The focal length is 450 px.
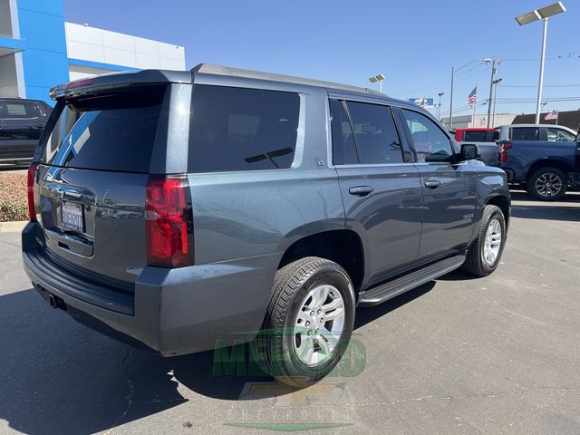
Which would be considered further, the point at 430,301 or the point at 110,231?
the point at 430,301

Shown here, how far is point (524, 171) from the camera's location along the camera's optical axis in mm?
11352

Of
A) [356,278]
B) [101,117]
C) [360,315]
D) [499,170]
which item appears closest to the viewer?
[101,117]

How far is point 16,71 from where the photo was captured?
2033 cm

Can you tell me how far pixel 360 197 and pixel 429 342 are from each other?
139 cm

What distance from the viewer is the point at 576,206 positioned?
420 inches

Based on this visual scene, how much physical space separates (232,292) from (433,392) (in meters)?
1.53

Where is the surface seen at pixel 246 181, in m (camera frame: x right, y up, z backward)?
(-0.24, 0.20, -2.47)

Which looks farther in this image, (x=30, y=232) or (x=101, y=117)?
(x=30, y=232)

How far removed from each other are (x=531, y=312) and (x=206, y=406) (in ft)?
10.5

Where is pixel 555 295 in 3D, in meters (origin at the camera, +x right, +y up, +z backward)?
(2.77, -0.82, -4.66)

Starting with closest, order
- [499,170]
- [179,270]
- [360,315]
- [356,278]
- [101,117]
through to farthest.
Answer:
1. [179,270]
2. [101,117]
3. [356,278]
4. [360,315]
5. [499,170]

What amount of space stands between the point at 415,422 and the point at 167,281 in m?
1.65

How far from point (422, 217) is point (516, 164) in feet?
29.5

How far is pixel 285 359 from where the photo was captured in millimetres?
2695

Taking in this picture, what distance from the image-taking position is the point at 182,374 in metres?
3.11

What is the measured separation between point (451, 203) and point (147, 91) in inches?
117

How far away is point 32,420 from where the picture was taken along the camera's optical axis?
2604mm

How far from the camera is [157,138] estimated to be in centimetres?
230

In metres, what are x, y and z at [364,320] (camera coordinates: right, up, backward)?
(0.68, -0.93, -4.04)

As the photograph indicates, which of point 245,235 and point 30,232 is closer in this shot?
point 245,235

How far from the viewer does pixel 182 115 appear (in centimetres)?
232

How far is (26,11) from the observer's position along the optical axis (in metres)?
20.4
